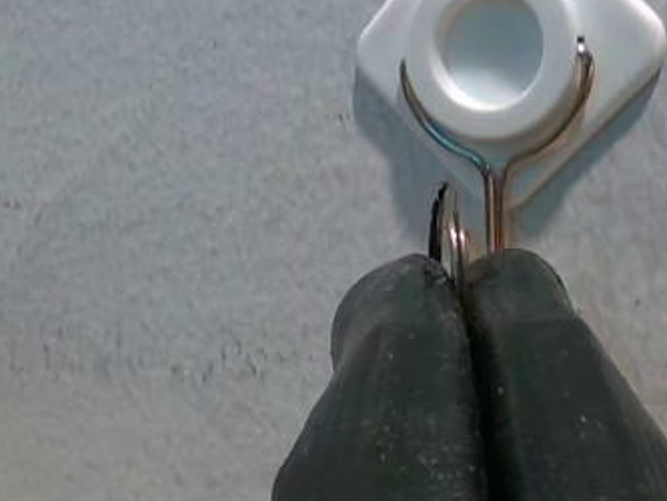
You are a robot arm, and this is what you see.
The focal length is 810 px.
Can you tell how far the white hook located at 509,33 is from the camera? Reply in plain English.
The range from the camera to the white hook located at 509,33 is 12.5 centimeters.
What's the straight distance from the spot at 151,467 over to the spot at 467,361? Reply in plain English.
Going straight from the spot at 151,467 to the spot at 467,361 covers 14.2 centimeters.
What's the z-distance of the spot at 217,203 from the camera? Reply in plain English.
From the lens, the spot at 217,203 is about 17.1 centimeters away.
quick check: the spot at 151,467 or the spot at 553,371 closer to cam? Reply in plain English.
Between the spot at 151,467 and the spot at 553,371, the one closer to the camera is the spot at 553,371.
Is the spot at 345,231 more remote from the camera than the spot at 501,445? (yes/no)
Yes.
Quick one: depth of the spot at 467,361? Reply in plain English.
The distance between the lens and the spot at 467,361 is 7.4 centimeters.
